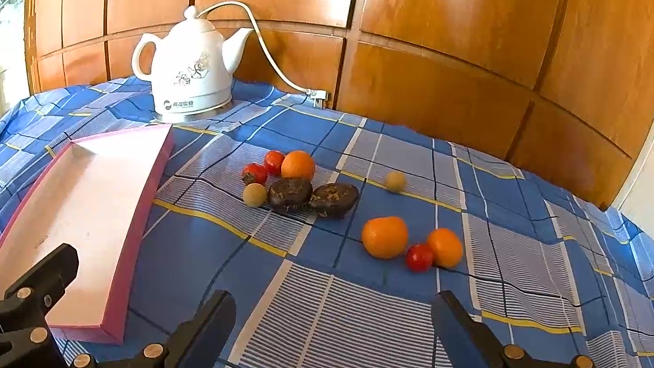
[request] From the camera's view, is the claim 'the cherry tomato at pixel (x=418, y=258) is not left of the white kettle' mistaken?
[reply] No
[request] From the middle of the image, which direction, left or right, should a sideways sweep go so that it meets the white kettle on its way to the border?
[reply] Left
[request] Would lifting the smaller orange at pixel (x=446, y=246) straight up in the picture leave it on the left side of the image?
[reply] No
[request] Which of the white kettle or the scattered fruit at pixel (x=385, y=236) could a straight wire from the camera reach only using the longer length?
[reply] The white kettle
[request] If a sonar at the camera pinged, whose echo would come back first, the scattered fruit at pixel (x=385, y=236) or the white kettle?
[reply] The scattered fruit
